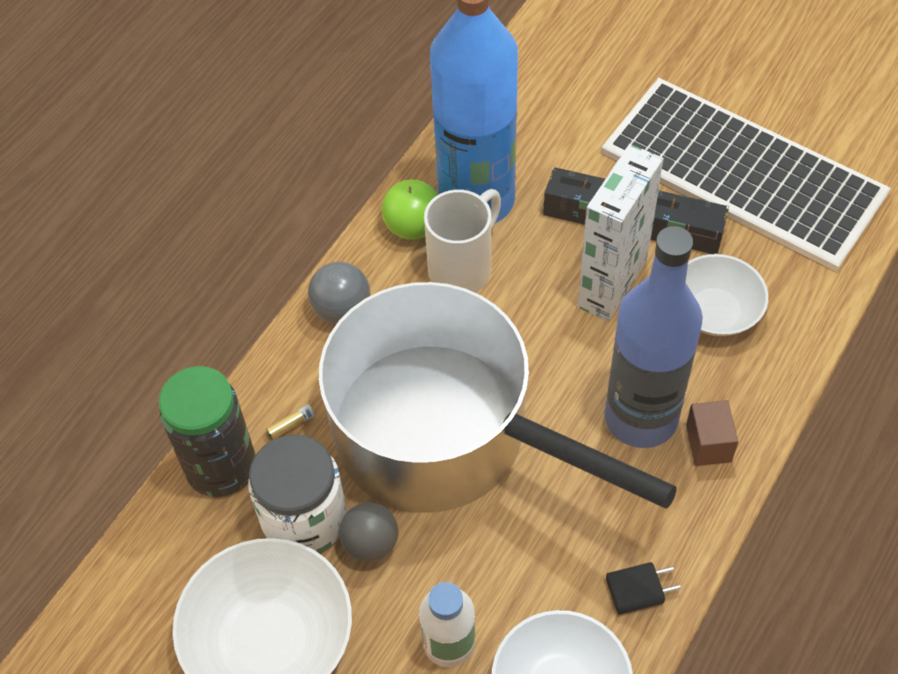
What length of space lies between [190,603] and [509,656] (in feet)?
0.981

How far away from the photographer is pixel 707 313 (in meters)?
1.446

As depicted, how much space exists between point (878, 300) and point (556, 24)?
3.461ft

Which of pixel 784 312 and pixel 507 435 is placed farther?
pixel 784 312

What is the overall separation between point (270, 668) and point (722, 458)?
1.588 feet

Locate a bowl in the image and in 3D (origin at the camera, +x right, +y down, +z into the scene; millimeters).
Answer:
(263,613), at (-176, 261, 1280)

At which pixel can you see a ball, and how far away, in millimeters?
(368, 532), 1267 millimeters

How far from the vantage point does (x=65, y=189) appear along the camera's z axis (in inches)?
104.26

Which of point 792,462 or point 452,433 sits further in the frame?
point 792,462

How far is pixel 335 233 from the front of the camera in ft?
8.438

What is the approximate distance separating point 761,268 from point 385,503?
49.1 cm

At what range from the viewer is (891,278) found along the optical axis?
8.136 ft

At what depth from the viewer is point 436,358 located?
4.676ft

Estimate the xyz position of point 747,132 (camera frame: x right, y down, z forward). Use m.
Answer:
(0.345, -0.237, 1.562)

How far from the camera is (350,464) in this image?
1.320 metres

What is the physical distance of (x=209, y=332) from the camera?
8.070 feet

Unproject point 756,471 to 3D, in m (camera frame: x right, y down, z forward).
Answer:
(0.307, 0.134, 1.349)

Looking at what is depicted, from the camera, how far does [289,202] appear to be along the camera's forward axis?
2.615 metres

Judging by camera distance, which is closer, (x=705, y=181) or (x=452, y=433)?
(x=452, y=433)
